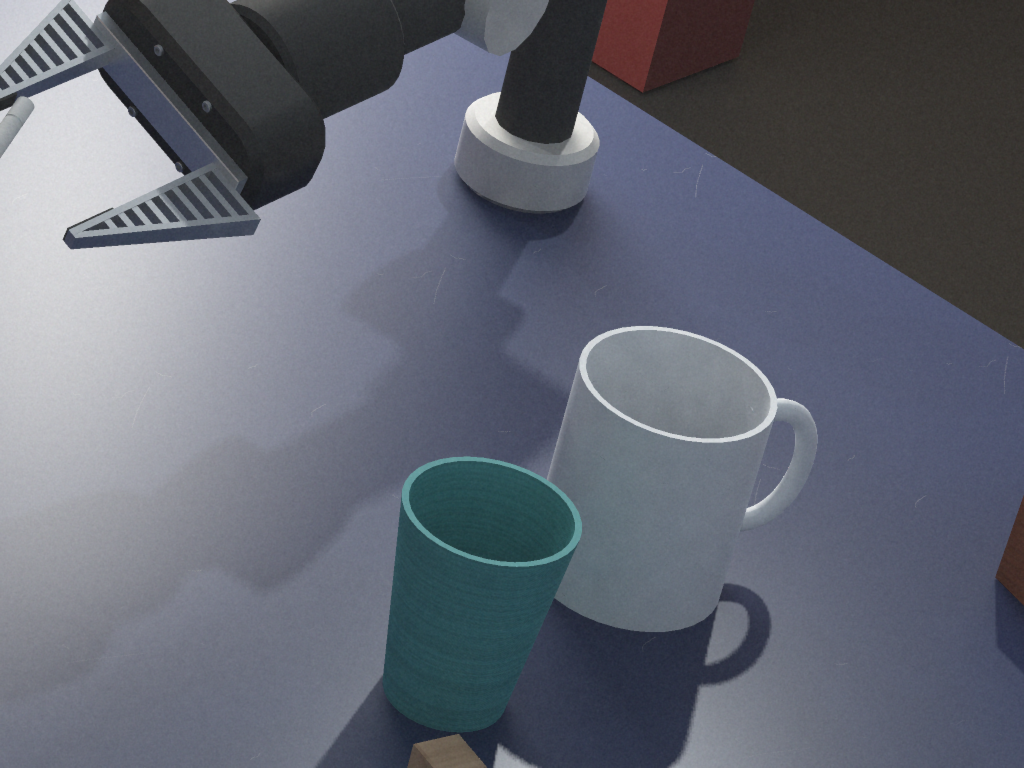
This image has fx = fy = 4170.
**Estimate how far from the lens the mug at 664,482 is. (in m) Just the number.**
1.79

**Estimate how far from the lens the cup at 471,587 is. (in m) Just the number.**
1.69

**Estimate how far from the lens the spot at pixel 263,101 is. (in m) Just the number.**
1.78

